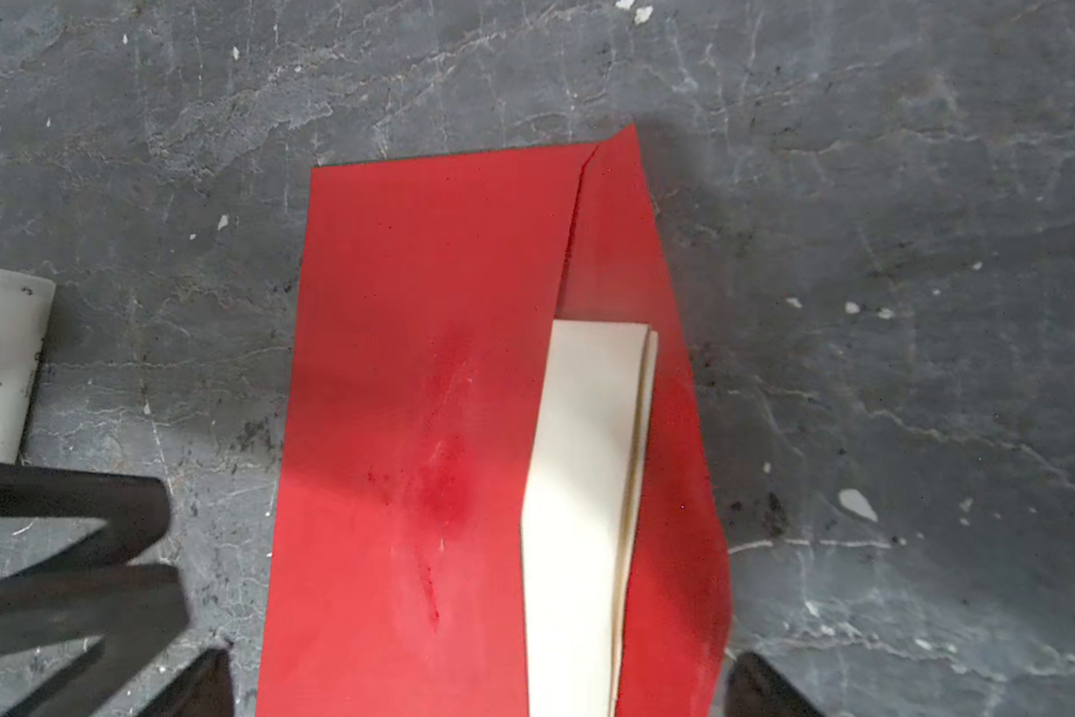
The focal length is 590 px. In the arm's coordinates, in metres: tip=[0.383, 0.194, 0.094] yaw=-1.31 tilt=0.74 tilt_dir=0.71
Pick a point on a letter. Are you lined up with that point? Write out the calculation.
Letter: pixel (577, 545)
Where the gripper would land if lowered straight down: (576, 585)
Gap right in the picture: about 0.001 m
Gap up in the picture: about 0.010 m
Picture right, in the arm's axes = (cos(yaw), sin(yaw)) = (cos(-1.31), sin(-1.31)) = (0.258, -0.966)
Picture up, in the arm's axes = (-sin(yaw), cos(yaw)) = (0.966, 0.258)
Move = gap right * picture right + gap up * picture up = 0.001 * (0.258, -0.966) + 0.010 * (0.966, 0.258) = (0.010, 0.002) m
Target = tip + move = (0.383, 0.194) + (0.010, 0.002) = (0.393, 0.196) m
Distance to move = sqrt(0.010^2 + 0.002^2) = 0.010 m
Lined up (within 0.02 m)? 0.010 < 0.02, so yes
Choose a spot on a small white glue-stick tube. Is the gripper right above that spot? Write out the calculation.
Small white glue-stick tube: pixel (3, 363)
Where the gripper would land if lowered straight down: (576, 585)
Gap right in the picture: about -0.242 m
Gap up in the picture: about 0.072 m
Picture right, in the arm's axes = (cos(yaw), sin(yaw)) = (cos(-1.31), sin(-1.31)) = (0.258, -0.966)
Picture up, in the arm's axes = (-sin(yaw), cos(yaw)) = (0.966, 0.258)
Move = gap right * picture right + gap up * picture up = -0.242 * (0.258, -0.966) + 0.072 * (0.966, 0.258) = (0.007, 0.252) m
Target = tip + move = (0.383, 0.194) + (0.007, 0.252) = (0.390, 0.446) m
Distance to move = sqrt(0.007^2 + 0.252^2) = 0.252 m
Lined up (within 0.02 m)? 0.252 >= 0.02, so no
